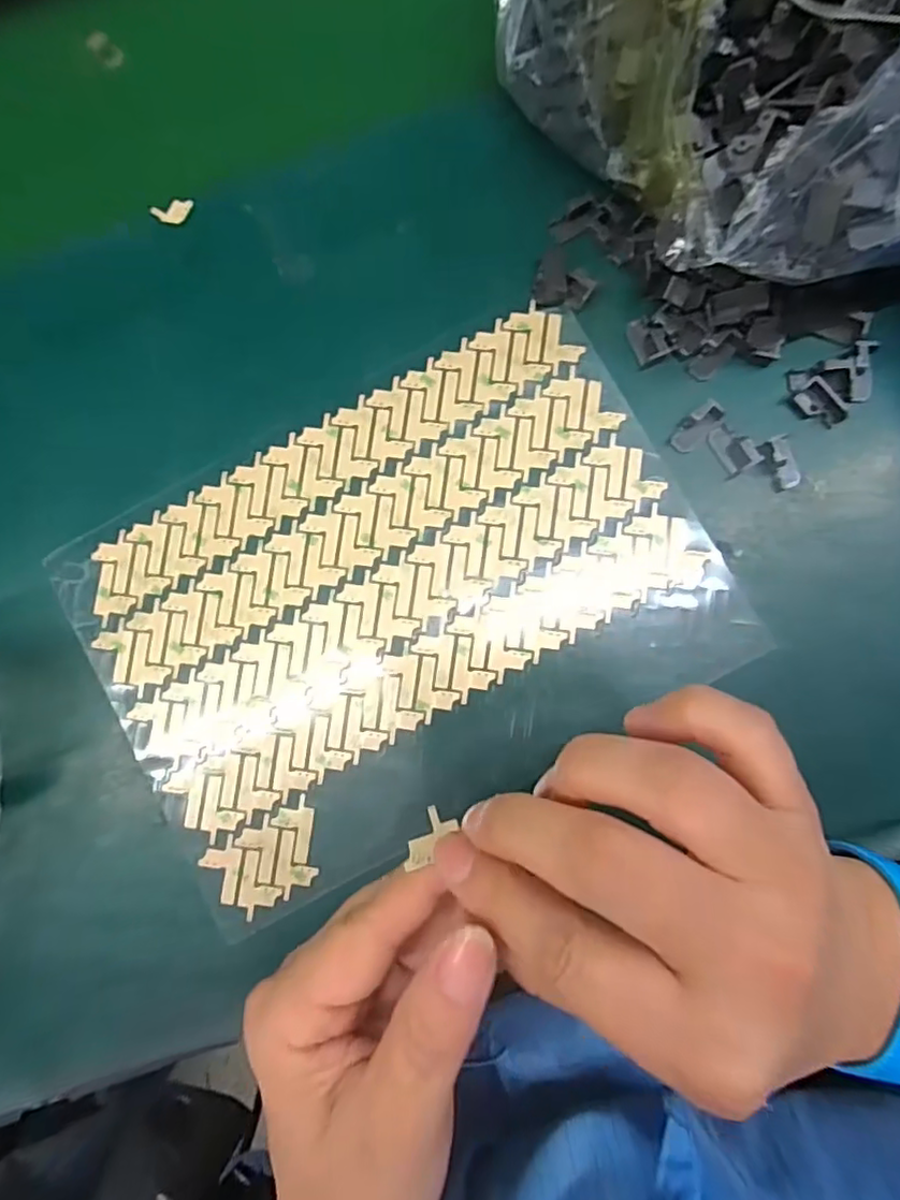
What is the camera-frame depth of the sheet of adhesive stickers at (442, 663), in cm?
26.8
